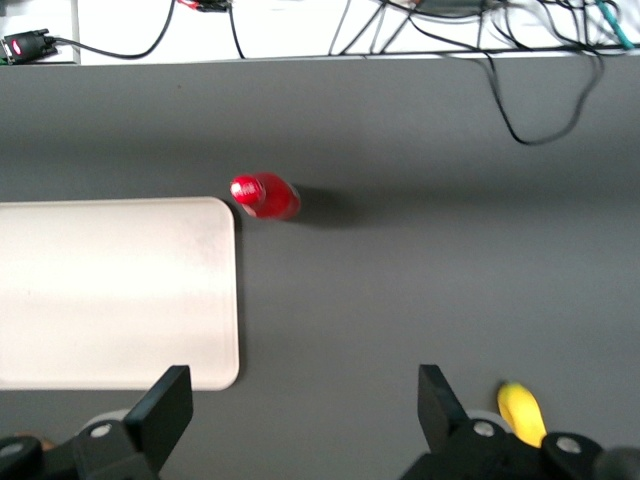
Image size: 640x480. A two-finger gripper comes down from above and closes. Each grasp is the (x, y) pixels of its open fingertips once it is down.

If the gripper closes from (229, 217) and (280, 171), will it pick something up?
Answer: Yes

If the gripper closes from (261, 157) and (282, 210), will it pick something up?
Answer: No

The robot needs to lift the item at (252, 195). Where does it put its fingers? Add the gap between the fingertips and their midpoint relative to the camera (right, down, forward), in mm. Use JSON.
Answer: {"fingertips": [[225, 217], [288, 176]], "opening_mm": 76, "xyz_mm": [-68, -44, 387]}

